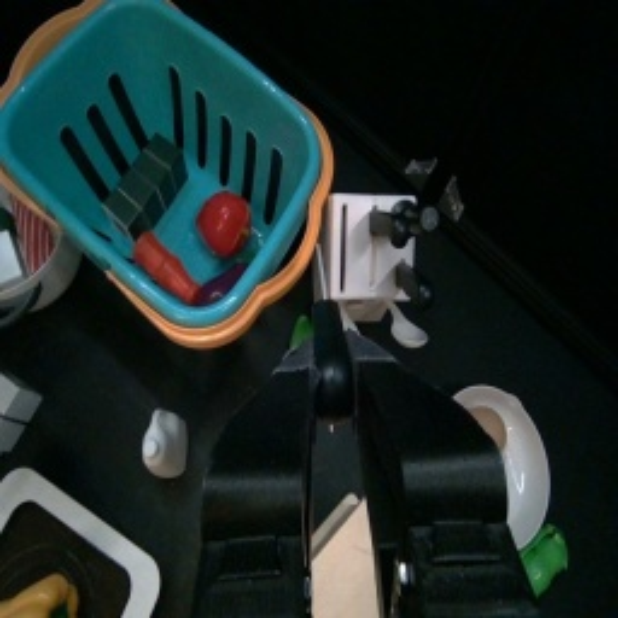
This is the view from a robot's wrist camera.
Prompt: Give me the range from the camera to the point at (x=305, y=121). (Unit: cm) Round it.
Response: About 34cm.

